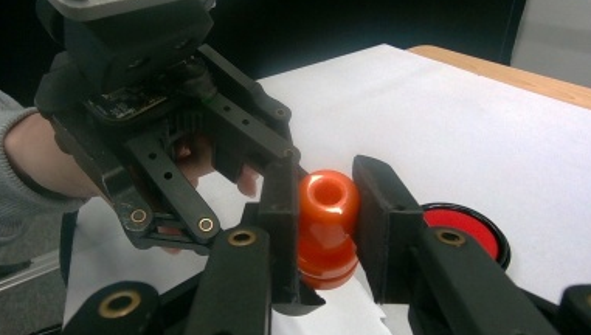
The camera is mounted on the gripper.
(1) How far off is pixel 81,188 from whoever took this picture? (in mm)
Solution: 168
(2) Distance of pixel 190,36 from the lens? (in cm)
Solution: 11.4
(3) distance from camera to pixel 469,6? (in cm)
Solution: 107.3
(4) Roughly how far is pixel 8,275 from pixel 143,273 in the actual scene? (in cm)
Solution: 129.7
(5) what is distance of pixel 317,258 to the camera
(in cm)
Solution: 9.3
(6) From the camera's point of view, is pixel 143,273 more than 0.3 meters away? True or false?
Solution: False
